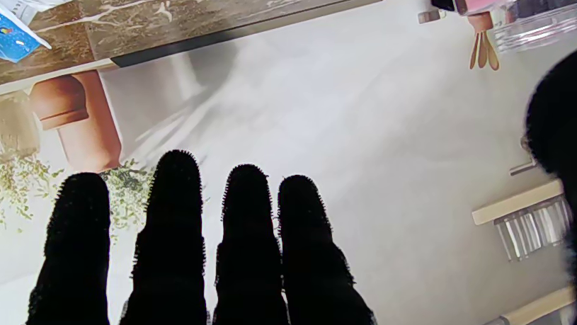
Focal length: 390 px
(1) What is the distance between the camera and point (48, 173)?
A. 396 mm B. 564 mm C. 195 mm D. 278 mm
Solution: B. 564 mm
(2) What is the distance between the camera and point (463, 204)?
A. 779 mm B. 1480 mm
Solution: A. 779 mm
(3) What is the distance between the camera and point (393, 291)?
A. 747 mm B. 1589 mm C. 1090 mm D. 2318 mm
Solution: A. 747 mm
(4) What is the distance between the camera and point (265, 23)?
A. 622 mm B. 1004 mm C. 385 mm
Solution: A. 622 mm
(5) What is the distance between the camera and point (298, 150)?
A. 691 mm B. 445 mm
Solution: A. 691 mm
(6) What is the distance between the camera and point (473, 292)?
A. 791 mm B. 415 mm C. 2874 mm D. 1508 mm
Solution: A. 791 mm
